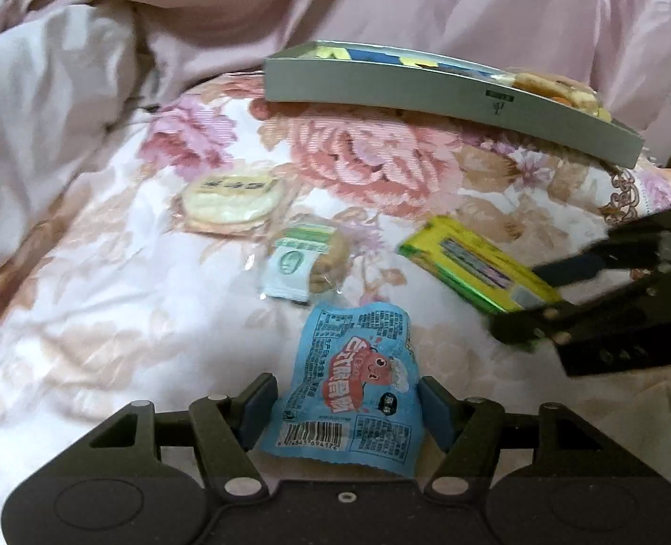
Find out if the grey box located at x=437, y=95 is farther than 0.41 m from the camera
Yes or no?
no
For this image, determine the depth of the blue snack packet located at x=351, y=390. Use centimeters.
about 13.1 cm
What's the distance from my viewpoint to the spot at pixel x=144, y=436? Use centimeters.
about 7.0 cm
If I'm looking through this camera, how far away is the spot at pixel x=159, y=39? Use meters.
about 0.307 m
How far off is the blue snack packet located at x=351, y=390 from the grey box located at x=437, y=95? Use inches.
about 8.7 in
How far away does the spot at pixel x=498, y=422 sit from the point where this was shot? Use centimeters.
about 7.8 cm
